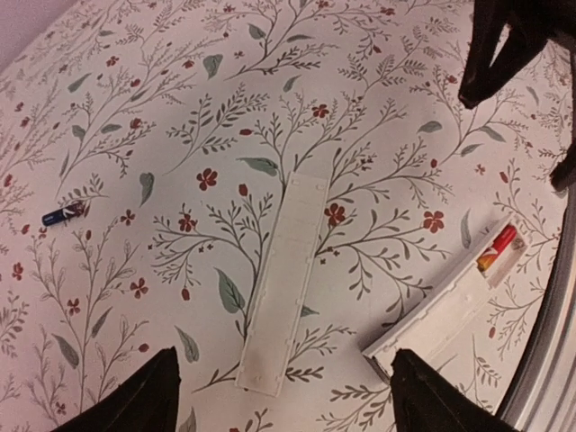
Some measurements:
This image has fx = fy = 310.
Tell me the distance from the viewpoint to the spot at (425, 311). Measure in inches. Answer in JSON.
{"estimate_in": 6.4}
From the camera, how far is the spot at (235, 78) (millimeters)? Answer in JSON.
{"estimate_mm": 253}
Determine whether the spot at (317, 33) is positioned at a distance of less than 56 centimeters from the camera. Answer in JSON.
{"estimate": true}
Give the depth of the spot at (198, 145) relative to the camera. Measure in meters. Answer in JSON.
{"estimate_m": 0.230}
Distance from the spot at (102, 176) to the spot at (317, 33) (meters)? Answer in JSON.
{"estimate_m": 0.242}
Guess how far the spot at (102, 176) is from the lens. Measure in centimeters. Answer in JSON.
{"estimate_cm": 22.5}
